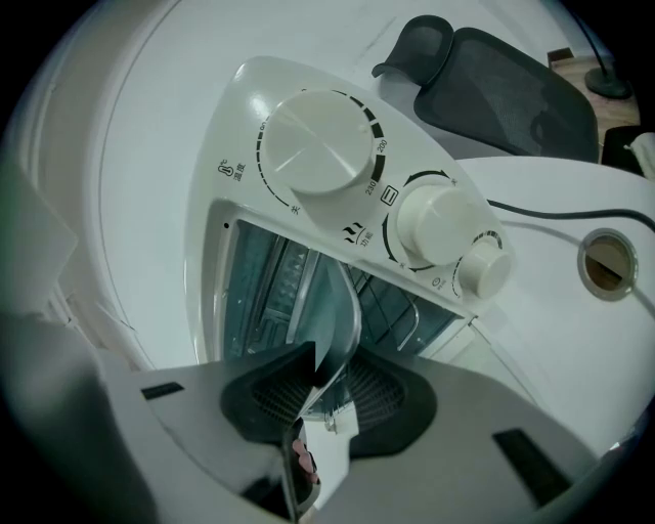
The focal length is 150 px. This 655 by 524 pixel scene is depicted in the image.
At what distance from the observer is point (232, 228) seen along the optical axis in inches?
2.91

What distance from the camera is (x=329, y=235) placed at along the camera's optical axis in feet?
0.23

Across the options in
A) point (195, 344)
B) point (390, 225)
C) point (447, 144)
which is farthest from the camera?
point (447, 144)

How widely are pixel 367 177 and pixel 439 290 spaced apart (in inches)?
3.40

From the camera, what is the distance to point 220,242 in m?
0.07

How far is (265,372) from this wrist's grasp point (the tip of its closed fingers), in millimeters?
52

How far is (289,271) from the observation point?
0.36m

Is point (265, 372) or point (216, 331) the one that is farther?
point (216, 331)

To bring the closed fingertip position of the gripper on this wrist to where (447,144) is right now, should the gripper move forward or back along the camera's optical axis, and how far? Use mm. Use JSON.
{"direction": "forward", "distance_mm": 184}

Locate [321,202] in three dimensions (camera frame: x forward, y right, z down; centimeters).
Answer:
(6.4, -0.3, -2.7)

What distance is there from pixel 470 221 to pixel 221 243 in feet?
0.42

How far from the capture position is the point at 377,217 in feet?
0.23

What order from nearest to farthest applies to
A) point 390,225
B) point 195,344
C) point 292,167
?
point 292,167 < point 390,225 < point 195,344

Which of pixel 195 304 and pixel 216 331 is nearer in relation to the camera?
pixel 195 304

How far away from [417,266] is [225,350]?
0.20 meters

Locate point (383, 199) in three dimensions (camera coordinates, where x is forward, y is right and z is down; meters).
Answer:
(0.065, 0.024, -0.030)

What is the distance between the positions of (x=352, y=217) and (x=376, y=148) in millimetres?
32

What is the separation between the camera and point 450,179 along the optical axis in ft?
0.20

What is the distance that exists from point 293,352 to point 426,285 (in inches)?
3.65

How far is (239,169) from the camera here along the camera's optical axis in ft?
0.18

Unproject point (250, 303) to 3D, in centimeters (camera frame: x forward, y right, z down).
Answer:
(16.8, -9.4, 4.5)

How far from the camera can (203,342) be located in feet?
0.34

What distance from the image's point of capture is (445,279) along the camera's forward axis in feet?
0.29

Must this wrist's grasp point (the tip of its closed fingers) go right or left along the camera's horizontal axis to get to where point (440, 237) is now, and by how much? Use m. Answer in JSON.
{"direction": "right", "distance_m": 0.055}

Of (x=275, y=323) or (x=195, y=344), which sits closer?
(x=195, y=344)

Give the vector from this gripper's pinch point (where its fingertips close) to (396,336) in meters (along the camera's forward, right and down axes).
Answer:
(0.104, 0.108, 0.053)
